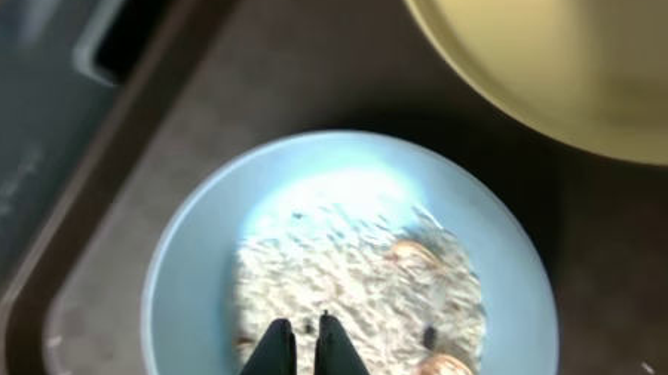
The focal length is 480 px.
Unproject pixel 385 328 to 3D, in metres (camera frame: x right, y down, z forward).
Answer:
(0.017, 0.048, 0.165)

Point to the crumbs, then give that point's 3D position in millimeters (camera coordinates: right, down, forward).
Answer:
(377,282), at (15, 32, 165)

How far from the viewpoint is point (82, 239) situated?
7.48 inches

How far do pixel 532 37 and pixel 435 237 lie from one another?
0.257 feet

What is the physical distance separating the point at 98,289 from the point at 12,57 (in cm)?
10.0

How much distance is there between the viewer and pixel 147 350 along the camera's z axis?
0.145 m

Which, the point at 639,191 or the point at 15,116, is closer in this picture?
the point at 15,116

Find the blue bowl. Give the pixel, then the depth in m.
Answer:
(192, 295), 0.158 m

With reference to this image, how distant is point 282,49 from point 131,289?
11.3 cm

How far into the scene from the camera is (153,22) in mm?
174

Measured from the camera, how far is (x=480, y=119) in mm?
177

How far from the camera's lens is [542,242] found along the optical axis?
0.581ft

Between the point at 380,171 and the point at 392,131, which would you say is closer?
the point at 380,171

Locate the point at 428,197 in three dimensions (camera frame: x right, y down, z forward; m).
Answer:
(0.030, 0.003, 0.156)

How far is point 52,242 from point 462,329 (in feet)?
0.520

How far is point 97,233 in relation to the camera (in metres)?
0.191

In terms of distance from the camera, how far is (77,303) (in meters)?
0.193

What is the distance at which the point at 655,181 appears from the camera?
0.569 ft
